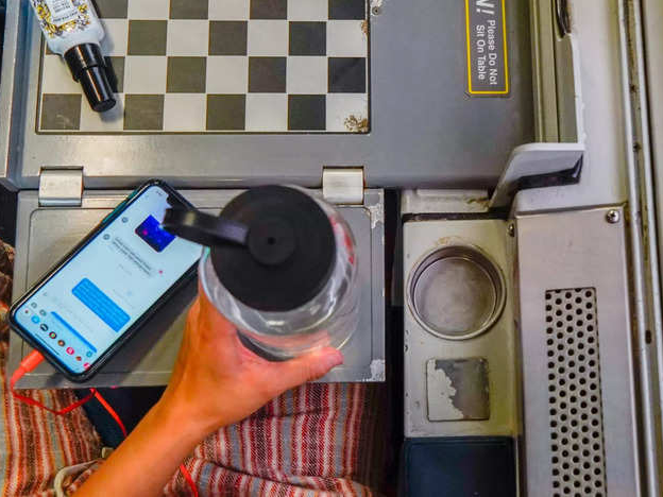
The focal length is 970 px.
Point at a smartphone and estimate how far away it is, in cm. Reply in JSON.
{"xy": [106, 284], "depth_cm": 70.0}
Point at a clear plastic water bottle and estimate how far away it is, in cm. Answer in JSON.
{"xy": [276, 269], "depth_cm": 53.8}
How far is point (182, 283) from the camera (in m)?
0.704
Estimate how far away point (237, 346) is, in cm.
63.0
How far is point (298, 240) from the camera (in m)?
0.543
